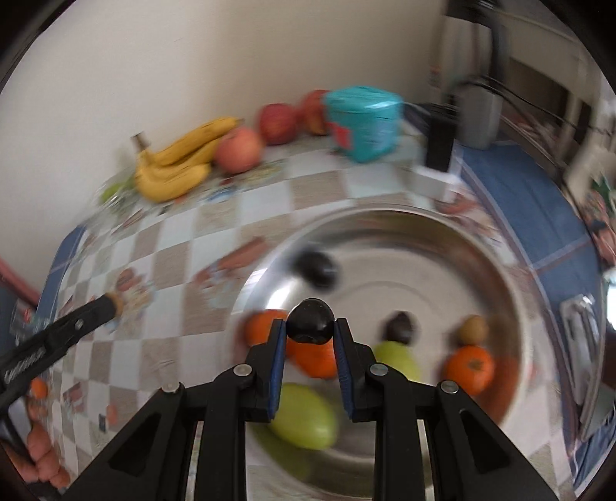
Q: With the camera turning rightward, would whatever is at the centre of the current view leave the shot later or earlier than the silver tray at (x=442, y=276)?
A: earlier
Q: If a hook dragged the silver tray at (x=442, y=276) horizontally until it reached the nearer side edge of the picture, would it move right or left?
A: right
